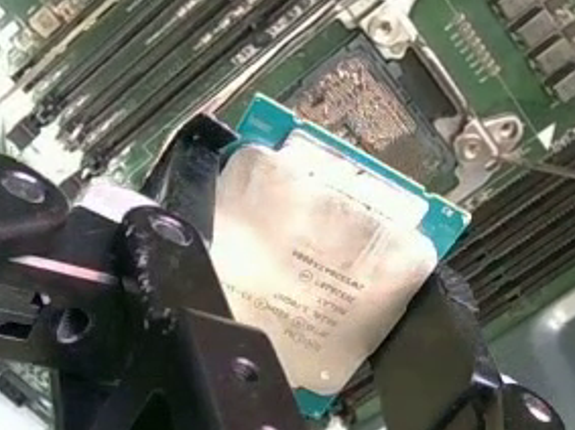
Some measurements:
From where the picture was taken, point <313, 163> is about 14.1 centimeters away.
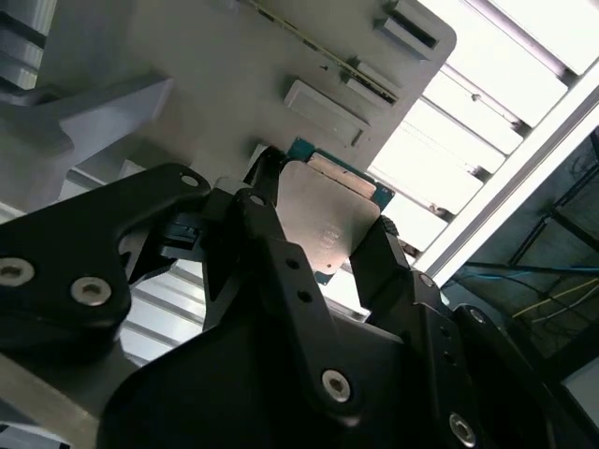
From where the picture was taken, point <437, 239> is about 29.6 centimeters away.
